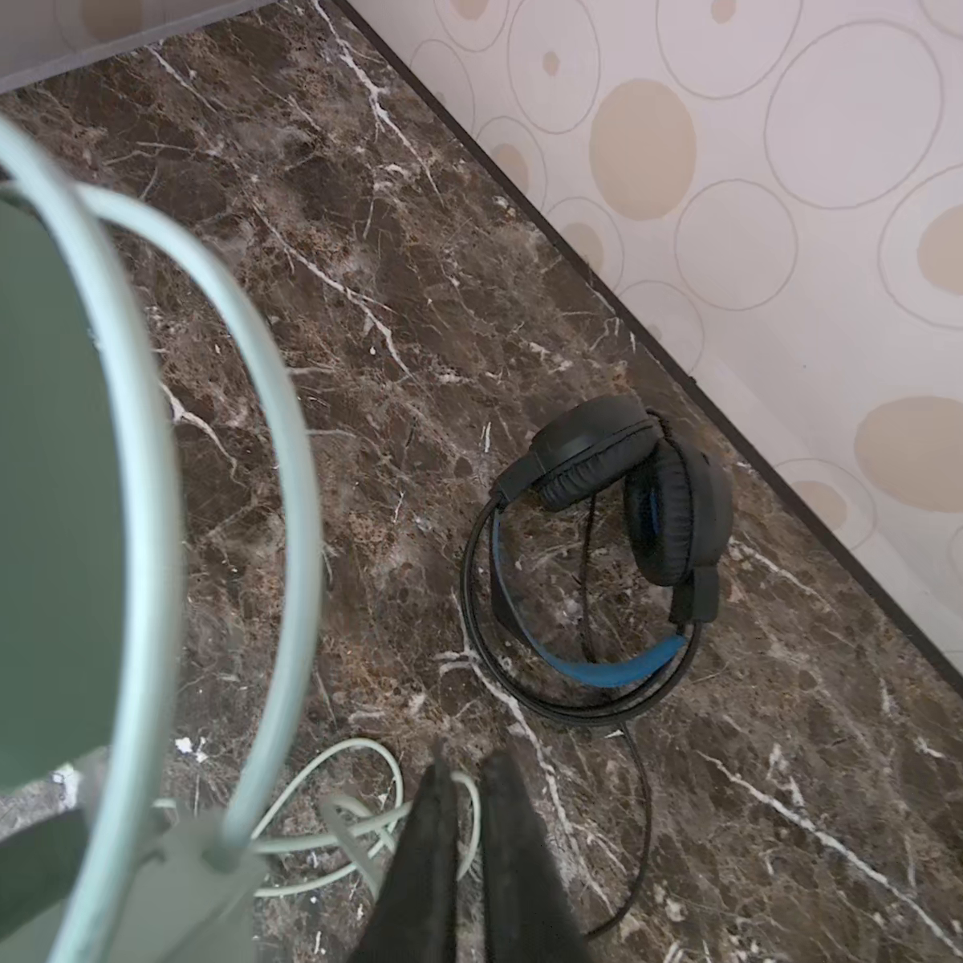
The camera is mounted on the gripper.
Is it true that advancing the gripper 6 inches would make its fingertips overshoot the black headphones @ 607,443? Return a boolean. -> False
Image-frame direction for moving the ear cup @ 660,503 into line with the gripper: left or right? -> Left.
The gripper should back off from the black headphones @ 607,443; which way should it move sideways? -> Left.
